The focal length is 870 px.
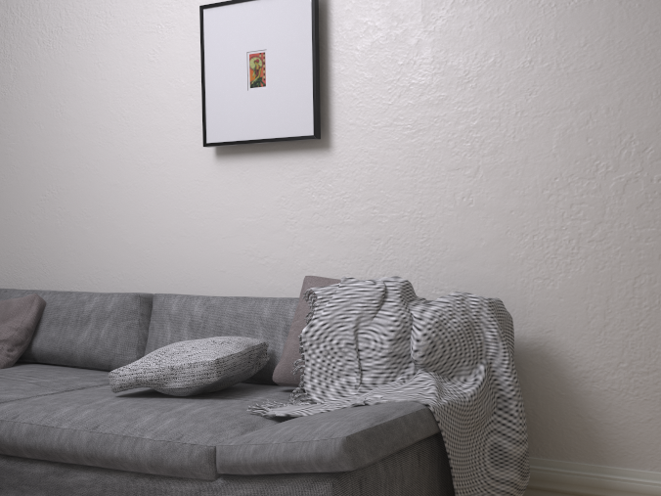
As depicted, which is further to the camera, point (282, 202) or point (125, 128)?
point (125, 128)

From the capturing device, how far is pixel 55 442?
2.58 meters

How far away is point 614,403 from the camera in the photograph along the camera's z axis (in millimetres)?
2794

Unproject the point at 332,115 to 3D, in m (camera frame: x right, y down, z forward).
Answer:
(0.01, -0.51, 3.42)

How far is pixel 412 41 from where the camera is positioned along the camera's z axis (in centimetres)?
322

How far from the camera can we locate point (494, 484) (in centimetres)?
256

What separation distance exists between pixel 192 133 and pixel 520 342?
1723 millimetres

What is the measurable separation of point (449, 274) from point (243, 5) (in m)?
1.38

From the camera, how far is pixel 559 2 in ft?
9.49

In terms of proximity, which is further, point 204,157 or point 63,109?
point 63,109

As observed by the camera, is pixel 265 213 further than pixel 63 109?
No

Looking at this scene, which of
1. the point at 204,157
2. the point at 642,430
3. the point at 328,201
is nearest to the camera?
the point at 642,430

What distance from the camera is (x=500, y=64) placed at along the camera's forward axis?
9.90 feet

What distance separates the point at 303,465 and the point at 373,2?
191 centimetres

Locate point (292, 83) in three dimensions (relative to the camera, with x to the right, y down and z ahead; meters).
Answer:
(-0.14, -0.64, 3.45)

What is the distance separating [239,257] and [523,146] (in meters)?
1.34

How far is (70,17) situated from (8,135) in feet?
2.30

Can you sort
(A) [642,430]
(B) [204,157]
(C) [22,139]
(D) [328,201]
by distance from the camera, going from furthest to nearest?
(C) [22,139], (B) [204,157], (D) [328,201], (A) [642,430]

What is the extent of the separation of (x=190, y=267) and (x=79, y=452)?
144 centimetres

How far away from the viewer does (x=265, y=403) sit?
269 centimetres

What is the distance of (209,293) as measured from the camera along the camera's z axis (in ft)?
12.5

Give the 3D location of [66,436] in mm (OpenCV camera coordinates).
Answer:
(-754, 543, 2566)

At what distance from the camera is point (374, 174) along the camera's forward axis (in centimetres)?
332
